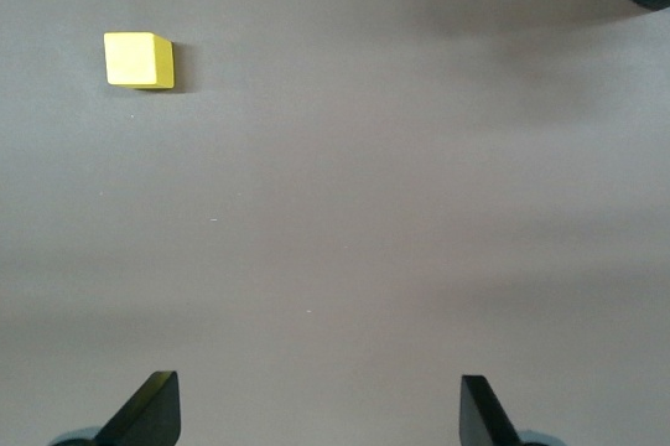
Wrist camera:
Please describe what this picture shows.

The picture shows a yellow block resting on a plain grey surface, with two dark gripper fingers visible at the bottom edge and part of a dark object in the upper right corner.

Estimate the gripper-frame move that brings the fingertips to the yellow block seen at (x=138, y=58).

The move is 20.0 centimetres left, 17.4 centimetres up and 32.8 centimetres forward.

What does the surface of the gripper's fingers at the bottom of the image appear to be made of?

Dark plastic or rubber

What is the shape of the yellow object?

The yellow object is shaped like a cube.

